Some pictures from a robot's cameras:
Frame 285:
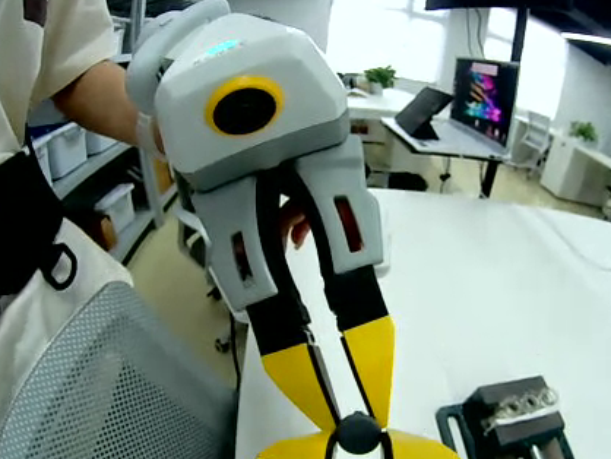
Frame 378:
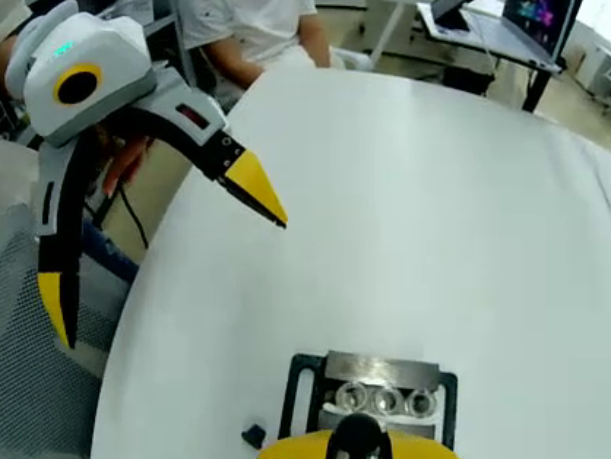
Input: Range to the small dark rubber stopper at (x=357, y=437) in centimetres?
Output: The camera is separated from the small dark rubber stopper at (x=357, y=437) by 10.2 centimetres.
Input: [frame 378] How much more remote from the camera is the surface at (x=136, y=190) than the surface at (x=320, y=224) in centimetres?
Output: The range offset of the surface at (x=136, y=190) beyond the surface at (x=320, y=224) is 115.6 centimetres.
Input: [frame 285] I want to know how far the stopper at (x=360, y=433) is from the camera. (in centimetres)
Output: The distance between the lens and the stopper at (x=360, y=433) is 10.2 centimetres.
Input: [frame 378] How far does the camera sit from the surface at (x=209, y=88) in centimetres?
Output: Seen from the camera, the surface at (x=209, y=88) lies at a depth of 89.7 centimetres.
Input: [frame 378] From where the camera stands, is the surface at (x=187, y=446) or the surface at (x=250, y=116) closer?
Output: In the comparison between the surface at (x=187, y=446) and the surface at (x=250, y=116), the closer to the camera is the surface at (x=187, y=446).
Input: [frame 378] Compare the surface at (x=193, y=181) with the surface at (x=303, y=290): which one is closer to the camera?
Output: Between the surface at (x=303, y=290) and the surface at (x=193, y=181), the nearer to the camera turns out to be the surface at (x=303, y=290).
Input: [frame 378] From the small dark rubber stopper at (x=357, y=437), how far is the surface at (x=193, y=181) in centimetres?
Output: The actual distance between the small dark rubber stopper at (x=357, y=437) and the surface at (x=193, y=181) is close to 33.6 centimetres.
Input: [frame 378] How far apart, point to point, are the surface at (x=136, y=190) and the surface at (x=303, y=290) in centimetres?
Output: The surface at (x=136, y=190) and the surface at (x=303, y=290) sit about 152.0 centimetres from each other.
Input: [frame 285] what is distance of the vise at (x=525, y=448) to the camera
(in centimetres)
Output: From the lens, the vise at (x=525, y=448) is about 15.6 centimetres away.
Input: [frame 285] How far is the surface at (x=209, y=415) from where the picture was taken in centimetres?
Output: Seen from the camera, the surface at (x=209, y=415) lies at a depth of 23.0 centimetres.
